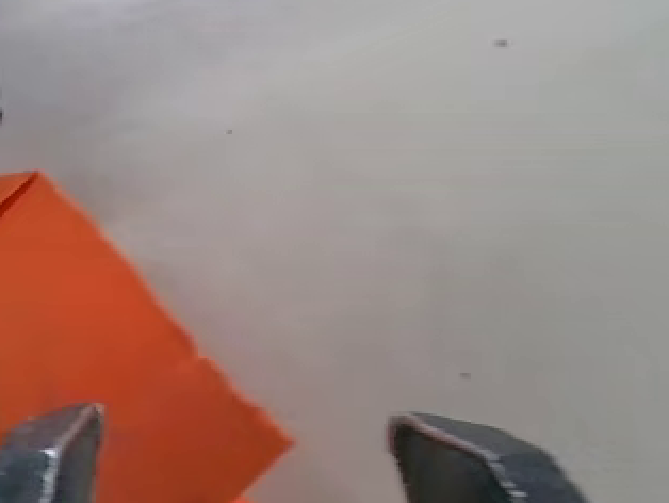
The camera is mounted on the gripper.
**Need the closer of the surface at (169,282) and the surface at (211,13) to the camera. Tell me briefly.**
The surface at (169,282) is nearer.

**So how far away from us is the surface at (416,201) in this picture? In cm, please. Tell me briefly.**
Around 21.4 cm.

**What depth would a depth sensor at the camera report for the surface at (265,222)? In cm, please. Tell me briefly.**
Depth: 20.7 cm.

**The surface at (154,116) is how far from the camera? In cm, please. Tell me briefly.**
Estimated at 23.9 cm.

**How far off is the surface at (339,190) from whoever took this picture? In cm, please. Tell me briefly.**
21.6 cm from the camera.

